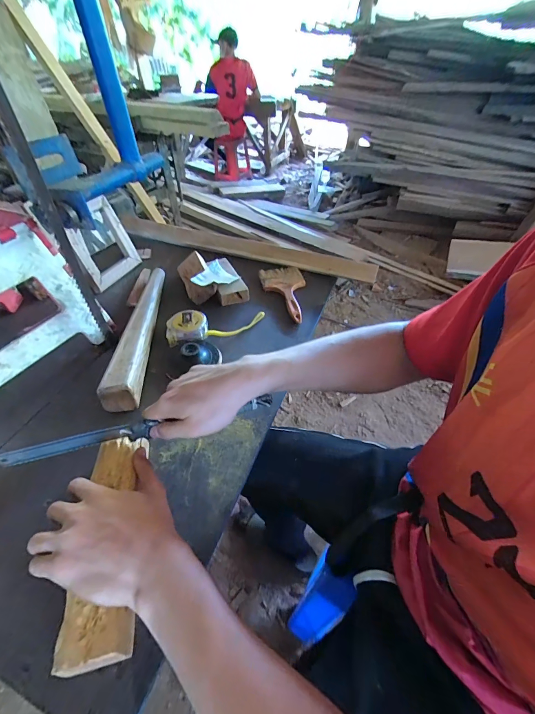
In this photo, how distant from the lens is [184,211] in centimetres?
245.7

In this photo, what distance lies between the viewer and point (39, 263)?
1.533 feet

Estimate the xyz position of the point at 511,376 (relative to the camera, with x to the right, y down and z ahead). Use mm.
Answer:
(176, 14, 232)

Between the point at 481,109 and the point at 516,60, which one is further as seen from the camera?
the point at 481,109

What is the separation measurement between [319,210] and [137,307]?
233.7cm

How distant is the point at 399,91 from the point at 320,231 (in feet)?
3.142

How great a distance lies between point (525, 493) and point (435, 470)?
0.392ft

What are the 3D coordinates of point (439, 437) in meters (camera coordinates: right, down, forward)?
(0.178, 0.083, 0.331)

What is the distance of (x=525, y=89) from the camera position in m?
1.678

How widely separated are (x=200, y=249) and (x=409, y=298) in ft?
4.703

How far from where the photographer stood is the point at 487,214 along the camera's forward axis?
6.213ft

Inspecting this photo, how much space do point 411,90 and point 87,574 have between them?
274.1cm

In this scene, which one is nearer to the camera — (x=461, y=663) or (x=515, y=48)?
(x=461, y=663)

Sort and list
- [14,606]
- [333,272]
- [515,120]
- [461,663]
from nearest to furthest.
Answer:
[14,606] < [461,663] < [333,272] < [515,120]

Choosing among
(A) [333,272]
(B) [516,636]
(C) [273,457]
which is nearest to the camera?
(B) [516,636]

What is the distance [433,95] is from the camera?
190.3 cm

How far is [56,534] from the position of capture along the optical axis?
28.4cm

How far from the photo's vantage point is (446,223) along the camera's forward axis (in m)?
2.075

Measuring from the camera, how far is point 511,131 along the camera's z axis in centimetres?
178.2

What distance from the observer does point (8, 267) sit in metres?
0.433

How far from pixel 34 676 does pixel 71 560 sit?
0.109m

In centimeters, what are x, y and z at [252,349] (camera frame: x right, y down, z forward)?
(-2.6, -1.3, 56.1)

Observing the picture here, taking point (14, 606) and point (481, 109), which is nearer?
point (14, 606)
